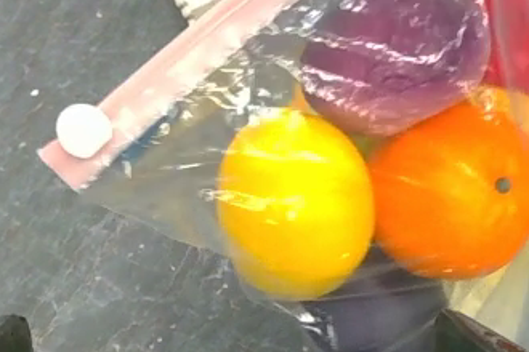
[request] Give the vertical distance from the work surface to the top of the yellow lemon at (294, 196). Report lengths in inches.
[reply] ~9.8 in
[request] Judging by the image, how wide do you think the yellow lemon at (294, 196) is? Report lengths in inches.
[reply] ~2.4 in
